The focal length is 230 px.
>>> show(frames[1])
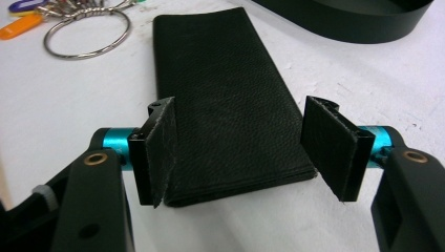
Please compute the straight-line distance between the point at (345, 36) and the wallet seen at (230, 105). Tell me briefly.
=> ~6.0 inches
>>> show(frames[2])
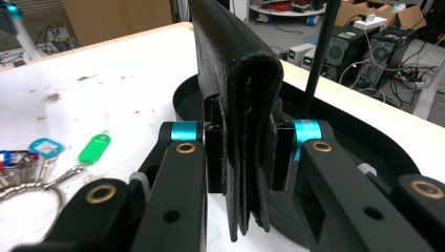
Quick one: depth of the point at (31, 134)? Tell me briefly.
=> That's 11.7 inches.
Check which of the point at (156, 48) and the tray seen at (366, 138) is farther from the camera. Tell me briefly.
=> The point at (156, 48).
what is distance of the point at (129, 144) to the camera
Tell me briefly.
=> 10.9 inches.
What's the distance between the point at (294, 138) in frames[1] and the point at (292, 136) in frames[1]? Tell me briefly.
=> About 0.1 inches, straight-line.
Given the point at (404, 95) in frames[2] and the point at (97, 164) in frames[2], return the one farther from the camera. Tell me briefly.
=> the point at (404, 95) in frames[2]
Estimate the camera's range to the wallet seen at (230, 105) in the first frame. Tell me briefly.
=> Roughly 6.2 inches.
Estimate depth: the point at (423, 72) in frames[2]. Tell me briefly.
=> Roughly 63.5 inches.
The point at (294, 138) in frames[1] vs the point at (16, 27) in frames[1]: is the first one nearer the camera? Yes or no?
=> yes
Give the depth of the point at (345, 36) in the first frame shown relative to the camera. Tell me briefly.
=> 8.8 inches or so.
